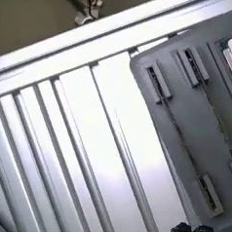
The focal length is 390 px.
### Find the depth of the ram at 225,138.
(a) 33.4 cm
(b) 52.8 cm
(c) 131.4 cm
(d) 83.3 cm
a

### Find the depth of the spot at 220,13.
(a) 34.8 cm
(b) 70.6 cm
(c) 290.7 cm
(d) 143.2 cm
a

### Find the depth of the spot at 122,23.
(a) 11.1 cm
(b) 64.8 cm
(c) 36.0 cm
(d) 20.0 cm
c

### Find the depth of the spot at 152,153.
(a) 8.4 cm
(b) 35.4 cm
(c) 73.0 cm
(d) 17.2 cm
b

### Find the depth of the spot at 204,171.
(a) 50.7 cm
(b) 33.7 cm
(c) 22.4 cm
b

